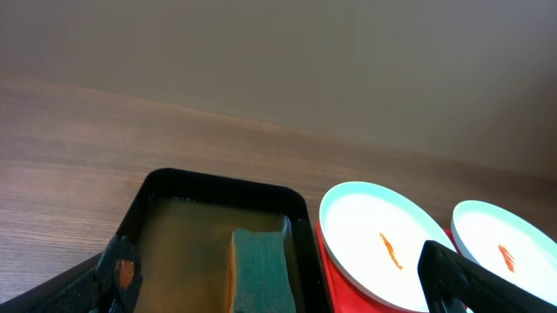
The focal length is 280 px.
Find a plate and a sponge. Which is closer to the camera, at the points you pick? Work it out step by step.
Plate: pixel (376, 223), depth ≈ 38.2 cm
Sponge: pixel (259, 292), depth ≈ 23.8 cm
Comparison: 23.8 < 38.2
Closer: sponge
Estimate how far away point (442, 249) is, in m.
0.084
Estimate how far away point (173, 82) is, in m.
0.560
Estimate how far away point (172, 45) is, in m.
0.524
